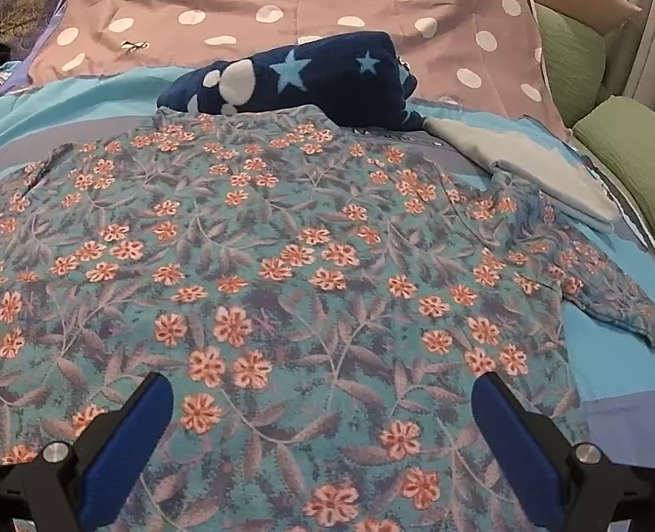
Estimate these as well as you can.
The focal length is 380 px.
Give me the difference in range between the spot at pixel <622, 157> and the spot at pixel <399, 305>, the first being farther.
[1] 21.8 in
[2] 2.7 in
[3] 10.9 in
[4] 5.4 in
1
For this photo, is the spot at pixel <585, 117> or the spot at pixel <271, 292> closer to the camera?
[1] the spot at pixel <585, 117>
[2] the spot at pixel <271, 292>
2
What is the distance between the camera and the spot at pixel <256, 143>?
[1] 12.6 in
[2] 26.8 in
1
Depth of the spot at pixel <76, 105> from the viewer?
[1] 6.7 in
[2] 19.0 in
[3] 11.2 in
2
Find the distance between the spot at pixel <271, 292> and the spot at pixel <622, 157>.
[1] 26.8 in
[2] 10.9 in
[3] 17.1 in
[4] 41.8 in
4
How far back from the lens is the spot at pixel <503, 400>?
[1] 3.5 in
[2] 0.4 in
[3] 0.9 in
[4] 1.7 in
1
